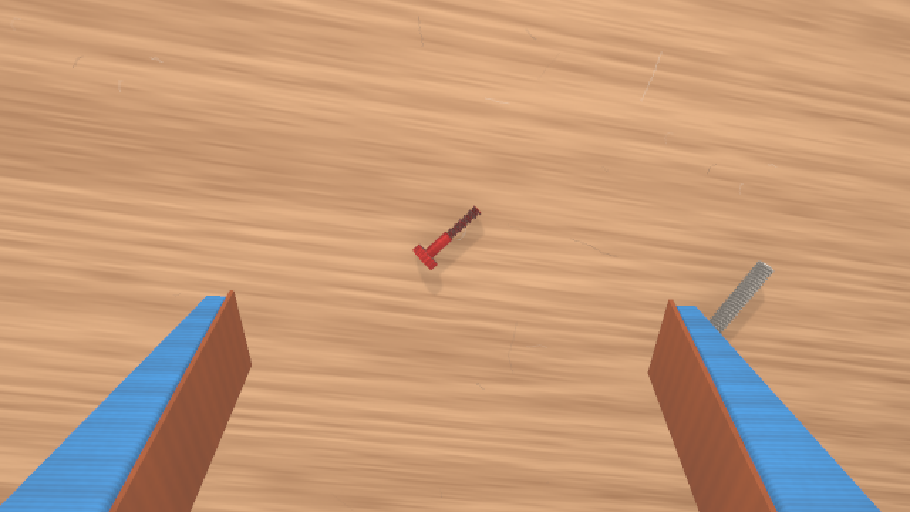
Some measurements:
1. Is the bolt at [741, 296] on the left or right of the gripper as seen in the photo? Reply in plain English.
Going by the photo, right.
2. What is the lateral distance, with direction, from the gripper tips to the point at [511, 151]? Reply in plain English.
Maybe 1.5 cm right.
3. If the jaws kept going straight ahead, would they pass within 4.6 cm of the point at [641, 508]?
No
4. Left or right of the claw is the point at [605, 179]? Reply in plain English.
Right.
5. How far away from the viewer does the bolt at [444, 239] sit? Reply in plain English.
Somewhere near 14.6 cm.
